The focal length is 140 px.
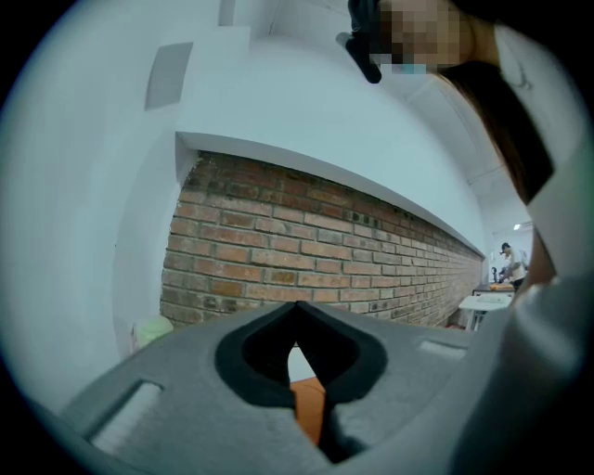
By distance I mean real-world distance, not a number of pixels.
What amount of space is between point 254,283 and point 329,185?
0.518 metres

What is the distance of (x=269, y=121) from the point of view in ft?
1.301

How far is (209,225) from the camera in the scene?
43.6cm

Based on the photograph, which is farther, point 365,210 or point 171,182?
point 365,210

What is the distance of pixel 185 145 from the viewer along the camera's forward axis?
0.365 m

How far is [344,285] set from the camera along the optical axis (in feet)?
1.823

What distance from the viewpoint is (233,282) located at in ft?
1.416

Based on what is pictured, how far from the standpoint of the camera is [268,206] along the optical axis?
0.512m

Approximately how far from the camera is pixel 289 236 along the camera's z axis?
517 millimetres

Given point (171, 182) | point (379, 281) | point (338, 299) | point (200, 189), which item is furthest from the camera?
point (379, 281)

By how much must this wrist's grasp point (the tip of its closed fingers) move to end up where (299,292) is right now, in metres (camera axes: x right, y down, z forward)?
(0.000, 0.156, 0.383)

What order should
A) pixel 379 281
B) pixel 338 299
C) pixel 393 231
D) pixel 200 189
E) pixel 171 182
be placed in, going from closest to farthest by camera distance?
pixel 171 182 → pixel 200 189 → pixel 338 299 → pixel 379 281 → pixel 393 231

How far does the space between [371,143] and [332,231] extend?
47.1 cm

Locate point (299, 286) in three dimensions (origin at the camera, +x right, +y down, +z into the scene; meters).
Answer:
(0.008, 0.186, 0.497)

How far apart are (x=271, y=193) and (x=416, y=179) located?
82.5 cm

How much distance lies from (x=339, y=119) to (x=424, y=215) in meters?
0.769

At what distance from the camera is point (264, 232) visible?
49.2cm

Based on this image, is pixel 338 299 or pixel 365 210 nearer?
pixel 338 299

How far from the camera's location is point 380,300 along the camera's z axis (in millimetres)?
603

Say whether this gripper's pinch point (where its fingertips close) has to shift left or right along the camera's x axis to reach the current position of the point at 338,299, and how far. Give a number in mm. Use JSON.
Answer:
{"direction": "right", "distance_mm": 162}

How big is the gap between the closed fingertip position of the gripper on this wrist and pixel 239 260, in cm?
39.6

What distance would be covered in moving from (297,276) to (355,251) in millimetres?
285

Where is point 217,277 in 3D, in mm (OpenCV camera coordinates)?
(-263, 140, 418)

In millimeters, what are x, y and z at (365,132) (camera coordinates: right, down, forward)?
(333, -507, 553)

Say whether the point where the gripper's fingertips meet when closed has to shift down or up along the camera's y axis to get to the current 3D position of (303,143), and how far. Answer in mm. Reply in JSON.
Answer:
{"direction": "up", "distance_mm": 366}

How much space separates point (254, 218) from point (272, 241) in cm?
10.5

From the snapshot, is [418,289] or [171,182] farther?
[418,289]
